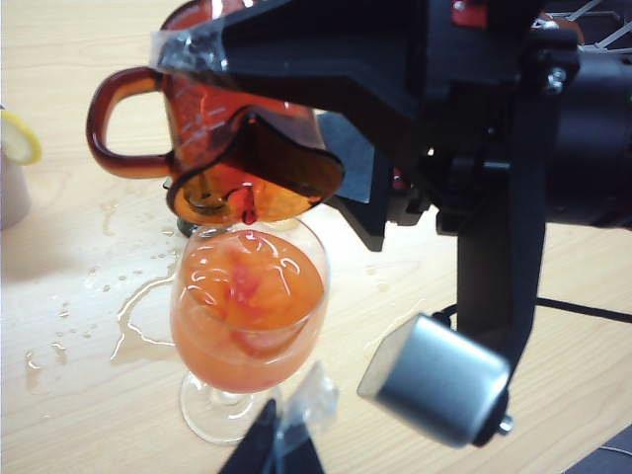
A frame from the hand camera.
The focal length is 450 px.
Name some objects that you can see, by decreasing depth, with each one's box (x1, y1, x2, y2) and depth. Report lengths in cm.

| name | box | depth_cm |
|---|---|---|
| lemon slice | [0, 110, 41, 165] | 32.5 |
| stemmed glass | [171, 218, 330, 444] | 20.8 |

